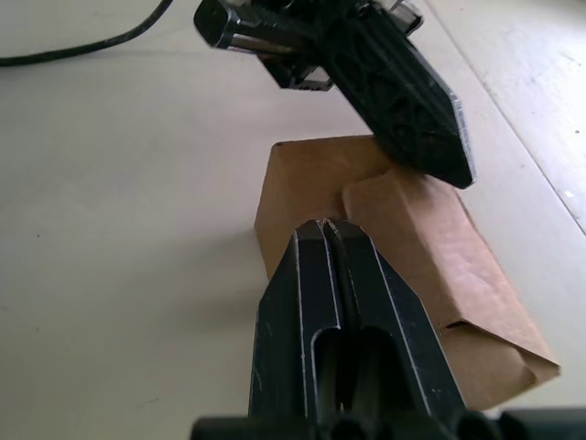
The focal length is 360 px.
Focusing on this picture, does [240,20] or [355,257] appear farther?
[240,20]

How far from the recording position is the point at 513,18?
316mm

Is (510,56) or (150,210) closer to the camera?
(150,210)

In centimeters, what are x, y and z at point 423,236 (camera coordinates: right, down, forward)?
(4.1, 0.6, 11.4)

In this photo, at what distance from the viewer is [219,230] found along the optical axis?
165mm

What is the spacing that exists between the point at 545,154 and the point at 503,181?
4.9 cm

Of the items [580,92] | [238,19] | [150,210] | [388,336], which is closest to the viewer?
[388,336]

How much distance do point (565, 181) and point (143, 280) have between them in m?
0.262

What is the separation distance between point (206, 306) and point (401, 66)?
0.378 feet

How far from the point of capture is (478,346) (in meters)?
0.100

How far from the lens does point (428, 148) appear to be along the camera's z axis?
12.2cm

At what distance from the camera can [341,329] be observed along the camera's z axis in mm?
60

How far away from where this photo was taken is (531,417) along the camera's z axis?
0.153 ft

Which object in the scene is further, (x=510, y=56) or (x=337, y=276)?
(x=510, y=56)

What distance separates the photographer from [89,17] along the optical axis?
0.715 feet

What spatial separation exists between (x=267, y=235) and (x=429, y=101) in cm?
8.0

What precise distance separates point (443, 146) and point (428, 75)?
2.3 cm

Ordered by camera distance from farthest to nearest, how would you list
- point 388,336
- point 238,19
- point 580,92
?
point 580,92, point 238,19, point 388,336

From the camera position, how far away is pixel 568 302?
188 mm

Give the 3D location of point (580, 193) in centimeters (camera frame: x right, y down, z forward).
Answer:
(18.7, -1.6, 23.0)

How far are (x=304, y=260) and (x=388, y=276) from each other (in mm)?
17

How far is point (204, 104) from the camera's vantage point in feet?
0.667

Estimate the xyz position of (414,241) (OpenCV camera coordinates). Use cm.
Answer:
(3.8, 0.7, 11.2)
